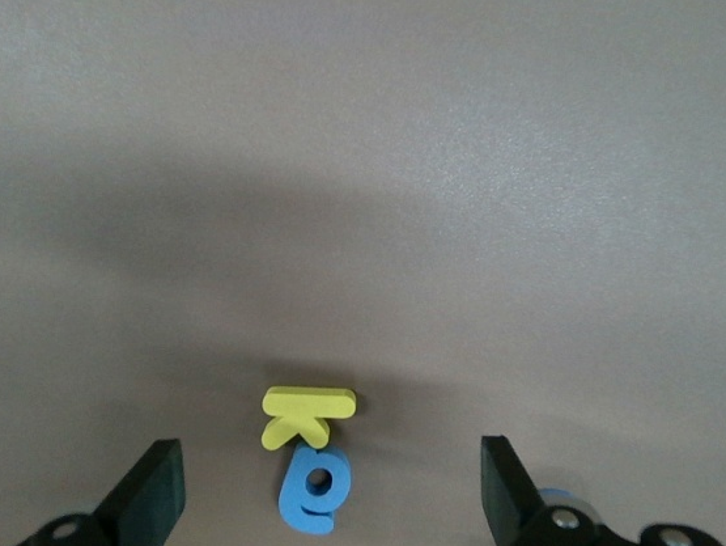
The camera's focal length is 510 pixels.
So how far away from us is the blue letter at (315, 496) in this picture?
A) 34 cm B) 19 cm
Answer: B) 19 cm
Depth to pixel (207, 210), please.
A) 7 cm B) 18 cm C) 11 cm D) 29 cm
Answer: B) 18 cm
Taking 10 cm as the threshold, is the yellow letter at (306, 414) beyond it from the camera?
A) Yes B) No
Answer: A) Yes
